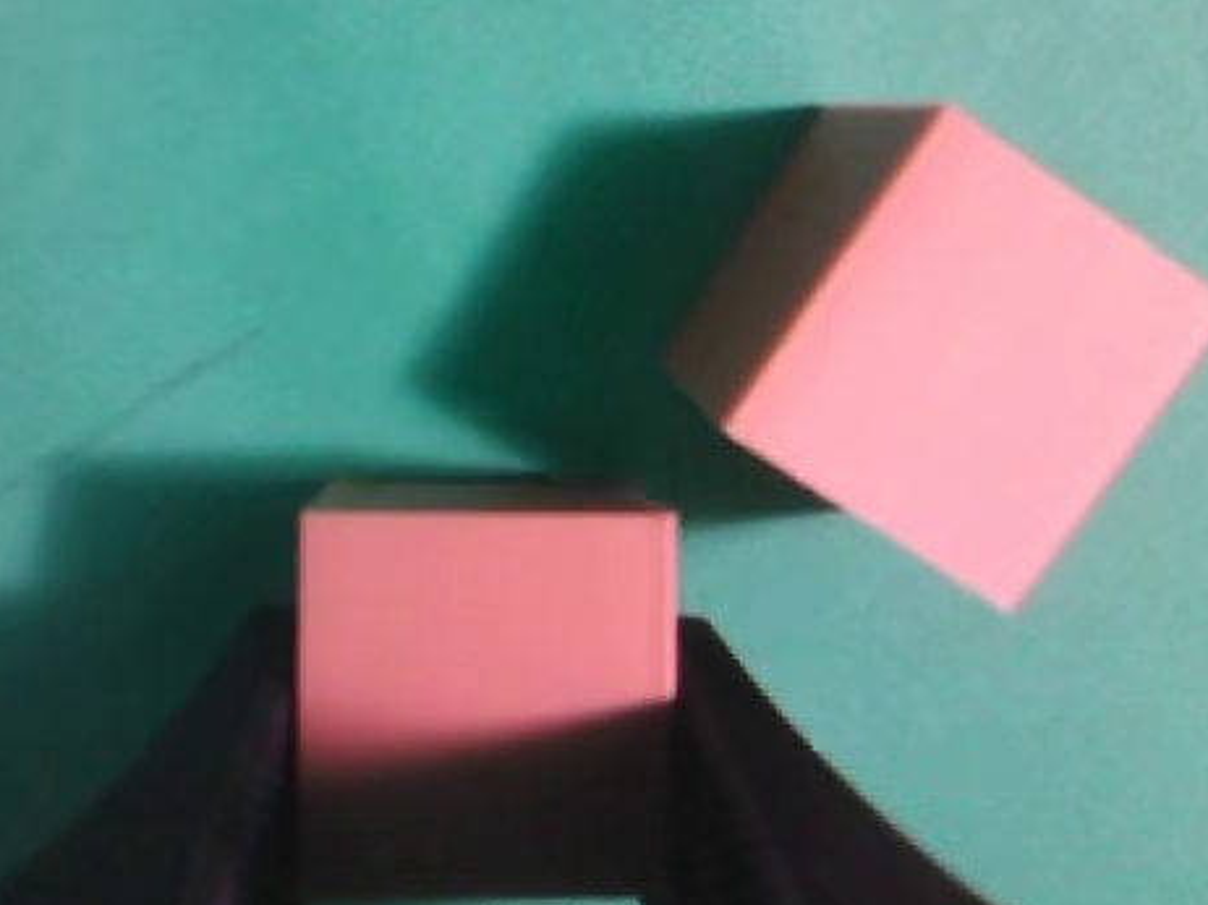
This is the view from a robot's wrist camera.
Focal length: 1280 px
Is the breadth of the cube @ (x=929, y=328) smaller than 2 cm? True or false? false
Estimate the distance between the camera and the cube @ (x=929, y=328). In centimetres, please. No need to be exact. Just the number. 10
